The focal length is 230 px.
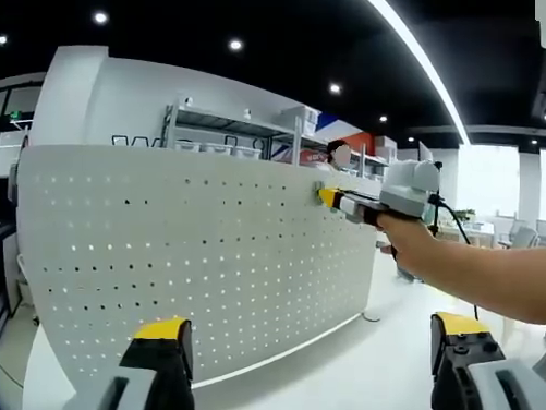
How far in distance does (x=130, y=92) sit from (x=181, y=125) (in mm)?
803

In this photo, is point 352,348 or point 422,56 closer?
point 352,348

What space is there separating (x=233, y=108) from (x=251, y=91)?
1.360 ft

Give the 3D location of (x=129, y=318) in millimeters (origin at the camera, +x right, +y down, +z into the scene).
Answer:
(-197, 144, 233)

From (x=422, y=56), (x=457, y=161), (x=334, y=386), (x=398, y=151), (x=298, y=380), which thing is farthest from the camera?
(x=398, y=151)

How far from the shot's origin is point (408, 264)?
25.5 cm

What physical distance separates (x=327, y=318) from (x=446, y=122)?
5364 millimetres

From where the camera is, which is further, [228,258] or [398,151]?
[398,151]

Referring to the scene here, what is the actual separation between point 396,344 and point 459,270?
319mm

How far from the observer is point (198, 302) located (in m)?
0.29

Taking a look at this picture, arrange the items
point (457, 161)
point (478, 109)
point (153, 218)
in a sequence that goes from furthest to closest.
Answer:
point (457, 161) > point (478, 109) > point (153, 218)

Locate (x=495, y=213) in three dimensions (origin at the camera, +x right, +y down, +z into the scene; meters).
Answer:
(5.002, 0.137, 3.403)

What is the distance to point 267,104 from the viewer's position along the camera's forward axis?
10.551 ft

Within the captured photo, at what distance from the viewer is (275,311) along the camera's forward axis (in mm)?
377

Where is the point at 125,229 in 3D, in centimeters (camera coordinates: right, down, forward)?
(-17.8, 2.7, 23.4)

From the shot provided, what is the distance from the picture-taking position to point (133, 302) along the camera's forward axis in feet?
0.78

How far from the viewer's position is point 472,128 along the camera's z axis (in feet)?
10.71

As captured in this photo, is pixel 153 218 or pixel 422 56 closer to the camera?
pixel 153 218

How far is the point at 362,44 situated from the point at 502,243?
14.093 feet

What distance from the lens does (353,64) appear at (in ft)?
8.76

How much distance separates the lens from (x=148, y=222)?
0.824 ft

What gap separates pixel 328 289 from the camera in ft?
1.50

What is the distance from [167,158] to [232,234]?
13.7 cm
